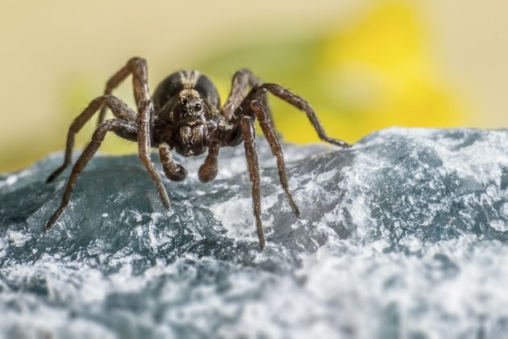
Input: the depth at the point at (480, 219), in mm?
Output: Approx. 62 mm.
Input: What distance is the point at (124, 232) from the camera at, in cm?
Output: Approx. 6.3 cm.
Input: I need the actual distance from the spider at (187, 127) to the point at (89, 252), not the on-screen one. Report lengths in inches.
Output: Approx. 0.7 in.
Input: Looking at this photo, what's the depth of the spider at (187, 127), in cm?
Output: Approx. 7.8 cm.
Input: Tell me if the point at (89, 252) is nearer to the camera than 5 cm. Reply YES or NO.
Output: NO.
